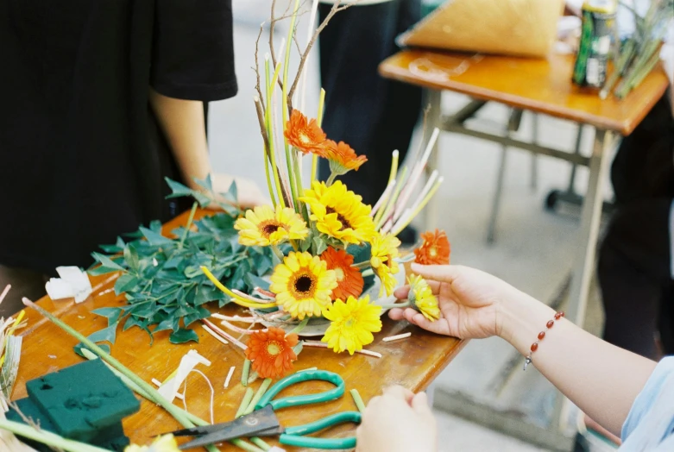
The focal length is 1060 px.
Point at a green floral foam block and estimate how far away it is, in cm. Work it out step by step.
Pixel: (84, 401)
Endpoints: (26, 387), (135, 411)
Size in pixels = √((135 - 26)² + (411 - 387)²) = 112 px
Real size ≈ 9.8 cm
Depth = focal length · real size / size in pixels = 1060 · 9.8 / 112 = 92.8 cm
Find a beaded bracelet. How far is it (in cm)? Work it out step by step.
Pixel: (541, 337)
Endpoints: (524, 369), (560, 310)
Size in pixels = √((560 - 524)² + (369 - 310)²) = 69 px
Real size ≈ 7.3 cm
Depth = focal length · real size / size in pixels = 1060 · 7.3 / 69 = 112.1 cm
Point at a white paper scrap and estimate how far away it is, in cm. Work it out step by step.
Pixel: (182, 374)
Endpoints: (163, 396), (198, 354)
Size in pixels = √((198 - 163)² + (396 - 354)²) = 55 px
Real size ≈ 5.3 cm
Depth = focal length · real size / size in pixels = 1060 · 5.3 / 55 = 102.1 cm
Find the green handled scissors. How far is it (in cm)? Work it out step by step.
Pixel: (271, 422)
Endpoints: (176, 436), (359, 413)
Size in pixels = √((359 - 176)² + (436 - 413)²) = 184 px
Real size ≈ 16.9 cm
Depth = focal length · real size / size in pixels = 1060 · 16.9 / 184 = 97.4 cm
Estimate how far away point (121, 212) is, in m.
1.302
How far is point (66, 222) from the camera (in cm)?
129.6
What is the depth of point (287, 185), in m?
1.081
